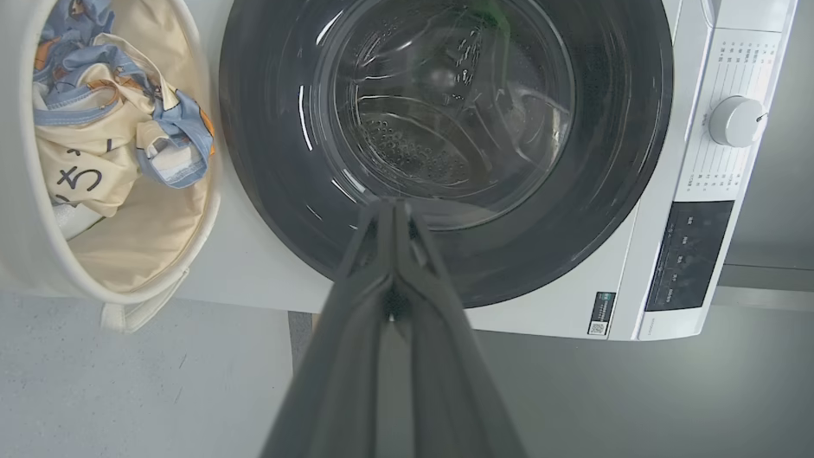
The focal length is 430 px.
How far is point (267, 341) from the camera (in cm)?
122.6
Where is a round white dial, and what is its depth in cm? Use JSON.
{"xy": [735, 125], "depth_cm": 43.8}
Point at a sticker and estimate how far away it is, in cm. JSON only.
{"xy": [604, 298], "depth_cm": 53.2}
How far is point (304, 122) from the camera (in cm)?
50.4
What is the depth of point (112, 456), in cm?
63.5
